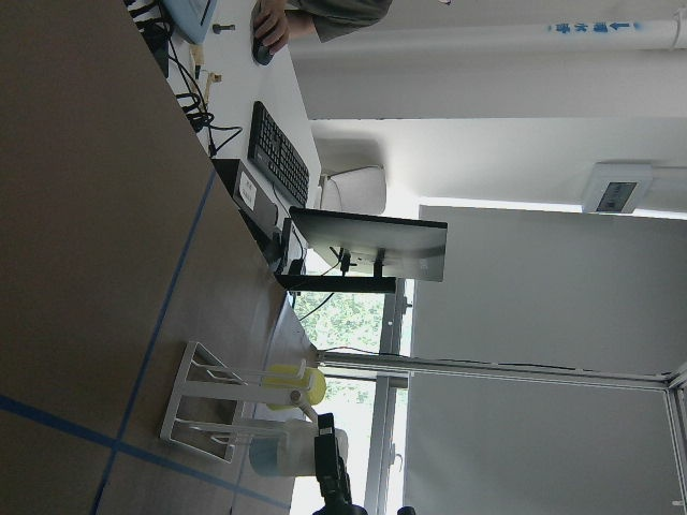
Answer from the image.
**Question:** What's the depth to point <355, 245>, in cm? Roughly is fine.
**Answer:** Maybe 112 cm.

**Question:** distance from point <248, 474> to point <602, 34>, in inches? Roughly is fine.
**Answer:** approx 87 in

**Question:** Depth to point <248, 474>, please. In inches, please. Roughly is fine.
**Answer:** The camera is 37 in from point <248, 474>.

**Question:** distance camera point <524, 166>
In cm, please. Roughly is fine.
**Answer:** Around 244 cm.

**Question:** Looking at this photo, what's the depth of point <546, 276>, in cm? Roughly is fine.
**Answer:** The camera is 257 cm from point <546, 276>.

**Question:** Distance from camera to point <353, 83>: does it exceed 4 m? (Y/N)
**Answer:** N

